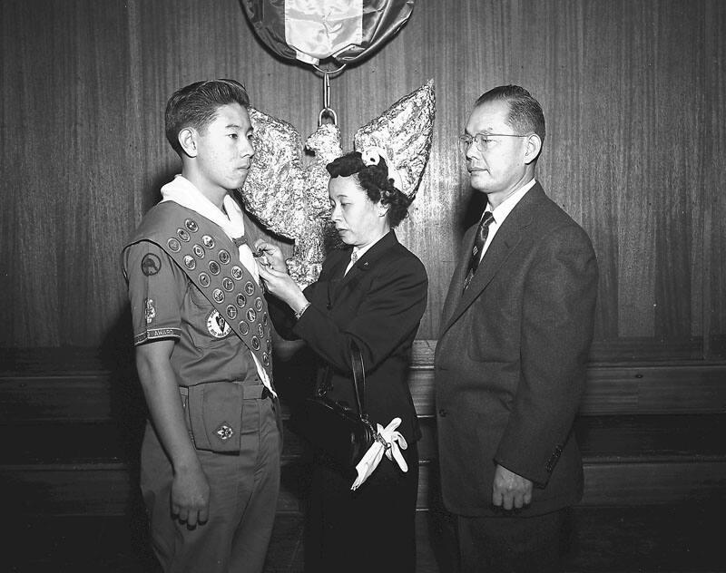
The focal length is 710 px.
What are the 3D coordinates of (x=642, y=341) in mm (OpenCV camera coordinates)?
(1258, 247, 3207)

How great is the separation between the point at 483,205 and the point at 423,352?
2.32 ft

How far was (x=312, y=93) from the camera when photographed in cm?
312

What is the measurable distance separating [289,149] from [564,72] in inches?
48.7

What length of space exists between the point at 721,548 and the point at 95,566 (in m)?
2.06

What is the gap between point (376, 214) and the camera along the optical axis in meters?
1.82

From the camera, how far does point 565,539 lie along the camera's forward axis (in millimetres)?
2475

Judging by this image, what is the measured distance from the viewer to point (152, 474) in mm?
1476

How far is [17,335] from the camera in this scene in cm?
319

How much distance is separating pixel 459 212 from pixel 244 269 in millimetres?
1726

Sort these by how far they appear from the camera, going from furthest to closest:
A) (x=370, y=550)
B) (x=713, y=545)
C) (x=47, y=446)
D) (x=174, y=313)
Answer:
1. (x=47, y=446)
2. (x=713, y=545)
3. (x=370, y=550)
4. (x=174, y=313)

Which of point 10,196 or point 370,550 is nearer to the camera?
point 370,550

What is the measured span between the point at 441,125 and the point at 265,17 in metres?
0.88

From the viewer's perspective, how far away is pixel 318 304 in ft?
6.15

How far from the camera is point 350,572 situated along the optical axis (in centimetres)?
173

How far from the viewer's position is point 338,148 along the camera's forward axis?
2.96 meters

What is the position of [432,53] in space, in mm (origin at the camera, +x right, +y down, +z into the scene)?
(301, -1013, 3094)

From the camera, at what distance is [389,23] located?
3025 mm

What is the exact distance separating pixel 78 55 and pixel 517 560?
2.72m

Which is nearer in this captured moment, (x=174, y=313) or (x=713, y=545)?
(x=174, y=313)

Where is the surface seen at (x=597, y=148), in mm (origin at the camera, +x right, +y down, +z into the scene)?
(1028, -607, 3129)

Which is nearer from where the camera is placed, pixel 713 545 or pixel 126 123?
pixel 713 545

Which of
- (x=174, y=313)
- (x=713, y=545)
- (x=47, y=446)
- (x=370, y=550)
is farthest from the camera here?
(x=47, y=446)
